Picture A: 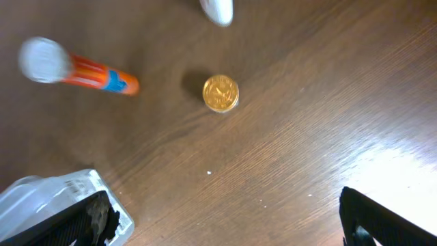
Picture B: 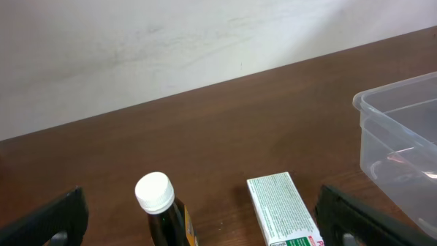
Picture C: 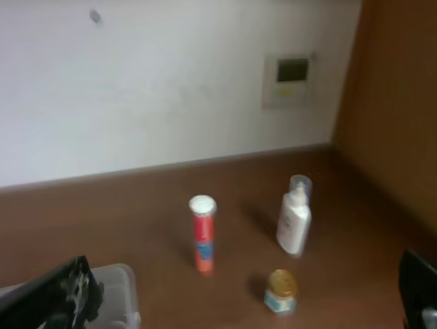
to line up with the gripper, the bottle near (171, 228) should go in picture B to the right.
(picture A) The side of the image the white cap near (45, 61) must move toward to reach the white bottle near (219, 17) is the right.
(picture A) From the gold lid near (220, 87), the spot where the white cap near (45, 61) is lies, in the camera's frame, 13.9 cm left, 1.0 cm up and 7.1 cm back.
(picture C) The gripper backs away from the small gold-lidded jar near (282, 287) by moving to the left.
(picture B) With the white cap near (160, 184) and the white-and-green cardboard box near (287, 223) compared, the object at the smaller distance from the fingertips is the white cap.
